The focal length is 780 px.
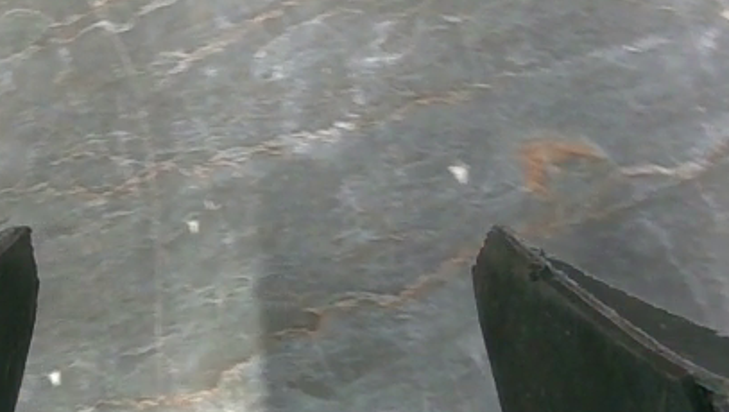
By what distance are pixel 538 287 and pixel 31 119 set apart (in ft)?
0.570

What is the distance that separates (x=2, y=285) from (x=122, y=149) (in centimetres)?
10.4

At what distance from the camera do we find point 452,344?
189mm

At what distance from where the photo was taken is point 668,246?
0.184 meters

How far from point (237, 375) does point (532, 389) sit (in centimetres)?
9.5

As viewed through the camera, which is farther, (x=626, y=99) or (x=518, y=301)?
(x=626, y=99)

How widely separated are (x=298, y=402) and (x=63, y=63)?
12.7cm

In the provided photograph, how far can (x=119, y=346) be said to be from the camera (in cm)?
20.7

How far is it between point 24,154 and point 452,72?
5.15 inches

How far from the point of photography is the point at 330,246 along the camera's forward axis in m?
0.200

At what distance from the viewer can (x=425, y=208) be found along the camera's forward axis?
0.197m

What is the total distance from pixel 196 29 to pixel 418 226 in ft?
0.294

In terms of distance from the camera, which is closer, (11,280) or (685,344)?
(685,344)

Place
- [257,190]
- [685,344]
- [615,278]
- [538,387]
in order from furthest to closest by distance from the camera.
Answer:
[257,190], [615,278], [538,387], [685,344]

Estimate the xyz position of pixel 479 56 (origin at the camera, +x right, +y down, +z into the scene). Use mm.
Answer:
(29, -39, 203)

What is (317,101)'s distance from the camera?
0.210m

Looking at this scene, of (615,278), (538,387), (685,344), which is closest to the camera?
(685,344)

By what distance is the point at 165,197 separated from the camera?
21.4cm

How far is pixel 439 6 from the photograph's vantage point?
0.209 metres

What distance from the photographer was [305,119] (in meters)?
0.210

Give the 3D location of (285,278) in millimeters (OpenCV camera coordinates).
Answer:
(-21, 19, 201)

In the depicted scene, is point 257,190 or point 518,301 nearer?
point 518,301

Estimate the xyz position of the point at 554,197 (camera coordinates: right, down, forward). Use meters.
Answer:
(0.044, -0.002, 0.192)
